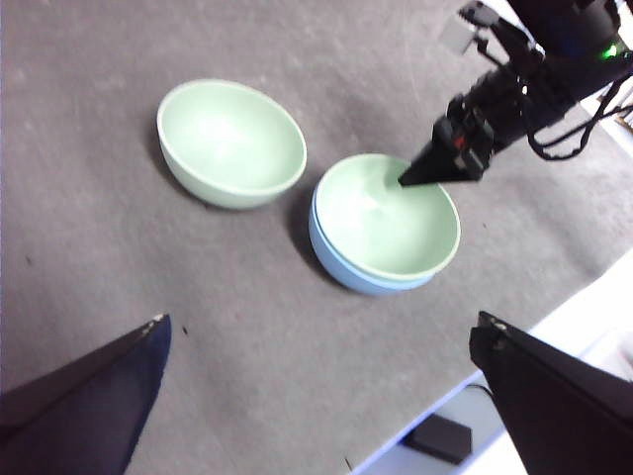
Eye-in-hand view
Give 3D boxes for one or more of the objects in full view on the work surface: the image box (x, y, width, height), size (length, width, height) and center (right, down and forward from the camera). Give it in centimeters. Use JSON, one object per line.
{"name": "blue bowl", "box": [309, 190, 124, 106], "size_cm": [12.5, 3.7, 5.6], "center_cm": [2.4, 2.8, 41.2]}

